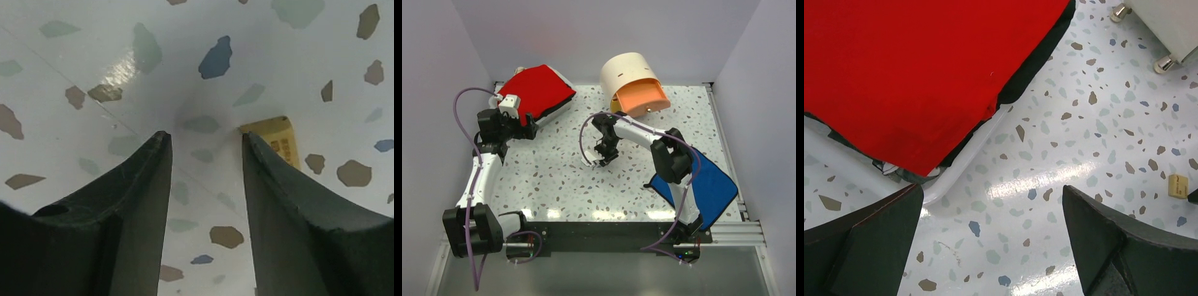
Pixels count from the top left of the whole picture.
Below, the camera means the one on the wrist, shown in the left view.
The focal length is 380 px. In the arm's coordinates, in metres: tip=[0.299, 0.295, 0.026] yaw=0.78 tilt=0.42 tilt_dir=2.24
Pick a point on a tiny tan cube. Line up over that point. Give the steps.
Tiny tan cube: at (278, 135)
Going straight down, the gripper lands at: (203, 117)
Error right in the picture: about 0.030 m
Error up in the picture: about -0.002 m
Picture right, in the arm's axes = (cos(yaw), sin(yaw)) = (cos(0.78), sin(0.78)) = (0.711, 0.703)
Picture up, in the arm's axes = (-sin(yaw), cos(yaw)) = (-0.703, 0.711)
Move = error right * picture right + error up * picture up = 0.030 * (0.711, 0.703) + (-0.002) * (-0.703, 0.711) = (0.023, 0.020) m
Target = tip + move = (0.299, 0.295) + (0.023, 0.020) = (0.322, 0.315) m
Length of the move = sqrt(0.023^2 + 0.020^2) = 0.030 m
Already lined up (within 0.02 m)? 0.030 >= 0.02, so no
